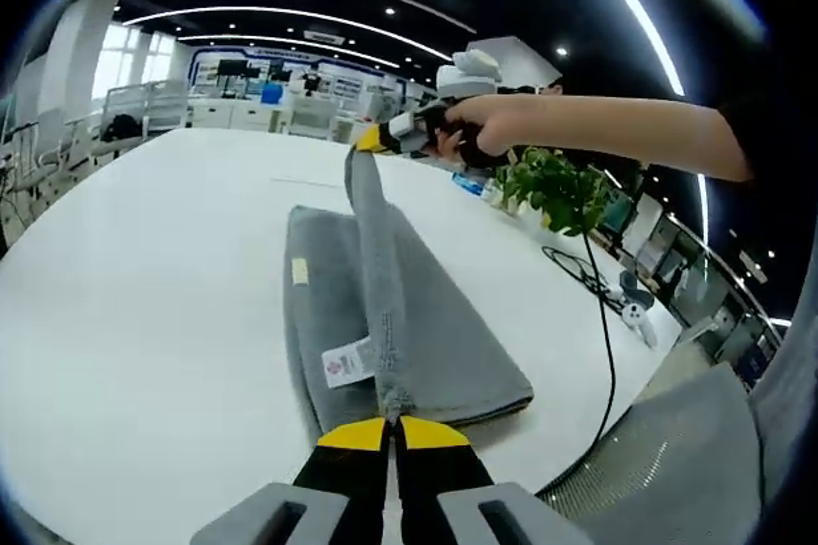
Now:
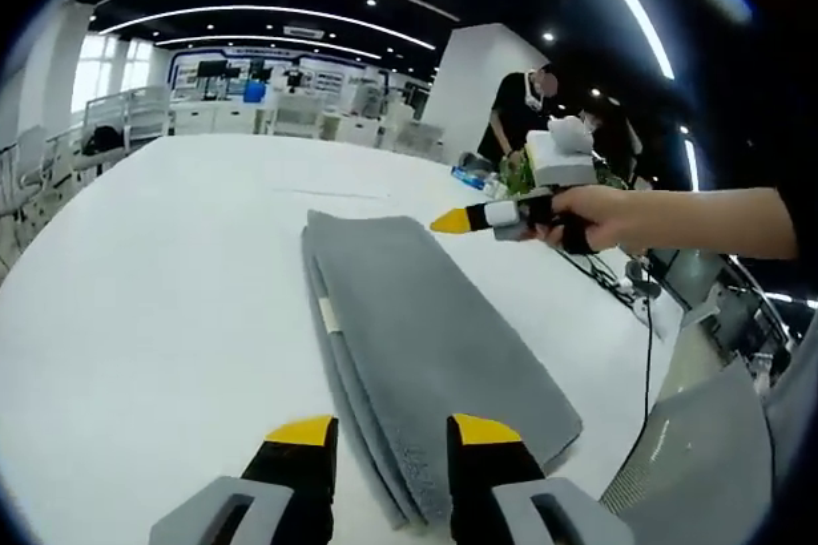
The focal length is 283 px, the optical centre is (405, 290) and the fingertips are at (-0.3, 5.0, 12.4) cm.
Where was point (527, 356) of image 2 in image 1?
[487, 337]
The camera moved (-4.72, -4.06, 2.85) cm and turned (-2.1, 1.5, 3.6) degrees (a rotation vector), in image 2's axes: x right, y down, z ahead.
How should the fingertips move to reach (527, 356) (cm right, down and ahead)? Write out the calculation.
In image 1: (487, 337)
Lens distortion: too large to triangulate
Depth by eye ≈ 25.7 cm
Right of the camera ≈ 12.1 cm
Down from the camera ≈ 6.6 cm
Offset = (right, down, depth) - fingertips = (12.1, 6.6, 25.7) - (-0.3, 5.0, 12.4) = (12.4, 1.6, 13.3) cm
Between the fingers? no
